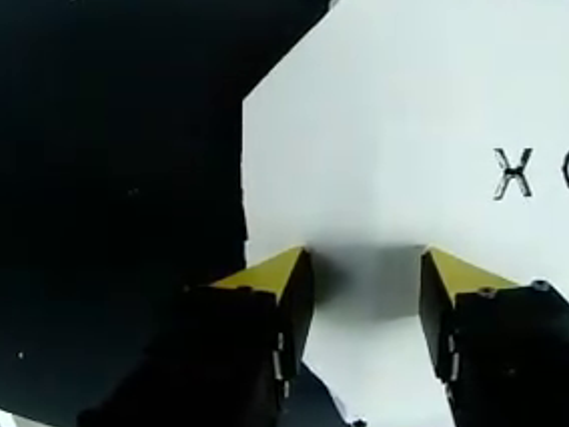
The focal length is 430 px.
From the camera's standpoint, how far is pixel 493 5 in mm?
97

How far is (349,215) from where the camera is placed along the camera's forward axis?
0.352ft

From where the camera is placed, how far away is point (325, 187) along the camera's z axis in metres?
0.107

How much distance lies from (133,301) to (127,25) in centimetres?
9.8

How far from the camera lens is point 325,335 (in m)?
0.116

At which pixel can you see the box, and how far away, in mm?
[485,87], 101 mm

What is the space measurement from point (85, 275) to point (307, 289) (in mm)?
90

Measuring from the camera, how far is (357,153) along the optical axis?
103 mm

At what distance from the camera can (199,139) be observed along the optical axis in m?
0.140

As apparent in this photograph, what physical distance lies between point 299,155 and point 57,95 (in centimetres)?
9.2

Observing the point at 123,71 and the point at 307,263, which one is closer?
the point at 307,263

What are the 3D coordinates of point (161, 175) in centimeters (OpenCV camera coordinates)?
(-4.2, -1.1, 14.2)

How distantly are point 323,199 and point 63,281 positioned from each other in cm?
10.8

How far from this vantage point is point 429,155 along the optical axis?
0.339 ft

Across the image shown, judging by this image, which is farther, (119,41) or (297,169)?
(119,41)

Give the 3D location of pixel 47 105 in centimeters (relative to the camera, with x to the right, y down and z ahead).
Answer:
(-8.7, -3.2, 13.2)

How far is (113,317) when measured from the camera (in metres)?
0.151
